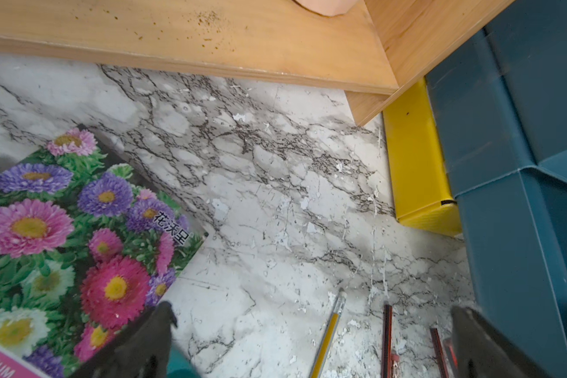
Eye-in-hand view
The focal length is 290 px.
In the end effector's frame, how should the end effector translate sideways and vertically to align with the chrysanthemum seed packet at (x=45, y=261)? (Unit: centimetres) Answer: Move 14.3 centimetres left and 3.1 centimetres down.
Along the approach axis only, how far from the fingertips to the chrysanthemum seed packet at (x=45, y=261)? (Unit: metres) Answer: Approximately 0.055 metres.
